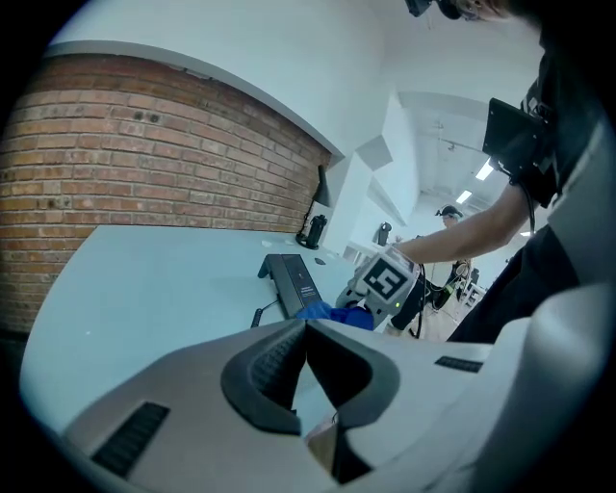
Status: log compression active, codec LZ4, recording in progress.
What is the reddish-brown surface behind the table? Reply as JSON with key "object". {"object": "brick wall"}
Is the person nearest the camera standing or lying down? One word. Standing
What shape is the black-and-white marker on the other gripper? The marker is square.
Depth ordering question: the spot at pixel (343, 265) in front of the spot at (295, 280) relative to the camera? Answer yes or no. no
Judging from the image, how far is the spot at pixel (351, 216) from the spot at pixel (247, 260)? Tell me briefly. Just about 1010 millimeters.
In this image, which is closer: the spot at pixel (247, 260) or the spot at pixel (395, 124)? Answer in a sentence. It looks like the spot at pixel (247, 260) is nearer.
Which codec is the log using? The LZ4 codec
